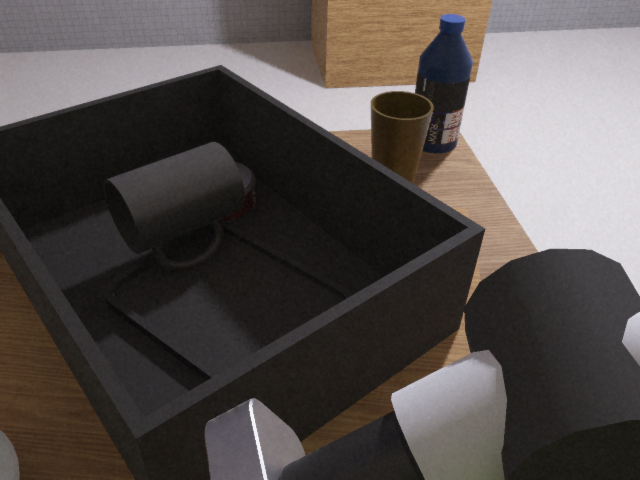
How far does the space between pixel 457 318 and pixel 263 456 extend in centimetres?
31.5

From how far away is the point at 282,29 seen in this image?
2.947m

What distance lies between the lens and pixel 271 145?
2.166 feet

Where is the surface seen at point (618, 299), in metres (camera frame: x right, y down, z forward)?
(0.115, 0.023, 0.223)

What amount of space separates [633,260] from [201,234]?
152.4 centimetres

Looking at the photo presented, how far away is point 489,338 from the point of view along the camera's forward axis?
9.40 inches

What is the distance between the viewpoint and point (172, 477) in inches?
14.06

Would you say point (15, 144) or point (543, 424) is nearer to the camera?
point (543, 424)

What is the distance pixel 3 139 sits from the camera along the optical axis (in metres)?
0.571

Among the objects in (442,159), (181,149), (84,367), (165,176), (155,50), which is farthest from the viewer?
(155,50)

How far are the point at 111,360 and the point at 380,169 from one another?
29.1 centimetres

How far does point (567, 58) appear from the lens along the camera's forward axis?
2.894 metres

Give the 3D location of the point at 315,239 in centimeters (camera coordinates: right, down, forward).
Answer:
(-0.5, -0.1, 63.1)

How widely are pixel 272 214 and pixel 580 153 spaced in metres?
1.870

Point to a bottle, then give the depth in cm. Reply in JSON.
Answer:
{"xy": [445, 83], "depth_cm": 71.7}

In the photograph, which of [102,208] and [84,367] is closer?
[84,367]

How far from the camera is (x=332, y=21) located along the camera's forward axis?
2.382m

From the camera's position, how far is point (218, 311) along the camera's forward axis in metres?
0.542
